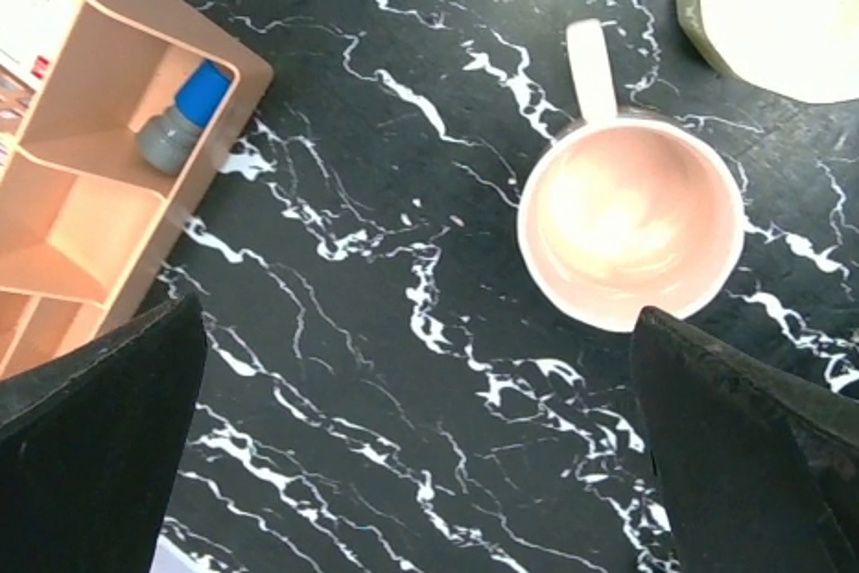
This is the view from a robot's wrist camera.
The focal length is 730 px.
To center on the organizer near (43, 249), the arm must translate left.
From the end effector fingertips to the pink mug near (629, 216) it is 24.8 centimetres.
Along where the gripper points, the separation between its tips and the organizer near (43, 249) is 17.4 centimetres.
